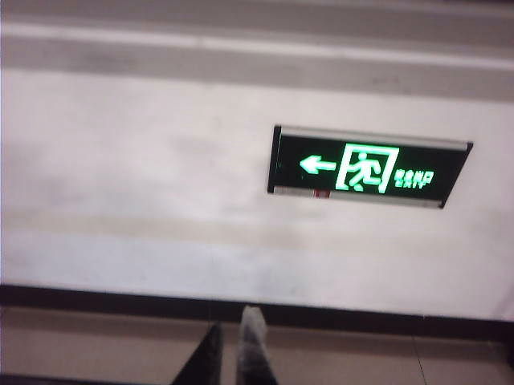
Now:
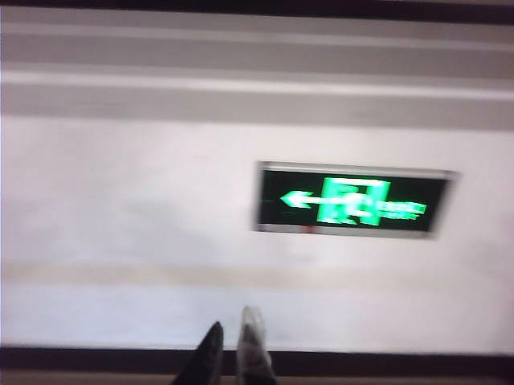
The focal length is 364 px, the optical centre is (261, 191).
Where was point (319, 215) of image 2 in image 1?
[333, 182]
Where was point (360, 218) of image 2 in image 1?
[374, 186]
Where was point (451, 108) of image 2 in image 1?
[477, 77]
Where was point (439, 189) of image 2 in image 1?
[455, 160]
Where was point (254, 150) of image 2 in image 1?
[269, 113]
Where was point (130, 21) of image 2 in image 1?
out of view
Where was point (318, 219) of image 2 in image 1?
[332, 185]
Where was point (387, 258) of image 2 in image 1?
[395, 225]
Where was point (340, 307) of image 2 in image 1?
[345, 269]
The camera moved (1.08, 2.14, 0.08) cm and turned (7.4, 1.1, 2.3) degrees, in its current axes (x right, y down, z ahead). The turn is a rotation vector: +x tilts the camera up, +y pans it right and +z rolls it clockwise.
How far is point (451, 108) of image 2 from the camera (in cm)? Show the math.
In image 1: (477, 77)
Lens distortion: small
Corrected for the turn = (477, 77) rotated by (-7.4, -1.1, -2.3) degrees = (457, 120)
Parallax in y = 120 − 108 = 12 px
Pixels from centre = 120 − 191 = -71 px
Depth = (focal length × move down − pixels from centre × move ahead) ÷ parallax = (364 × 2.14 − (-71) × 0.08) ÷ 12 = (778.96 − (-5.68)) ÷ 12 = 784.64 ÷ 12 = 65.4 cm
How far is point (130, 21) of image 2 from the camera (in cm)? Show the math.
In image 1: out of view, so can't triangulate
Estimated depth ≈ 59.2 cm
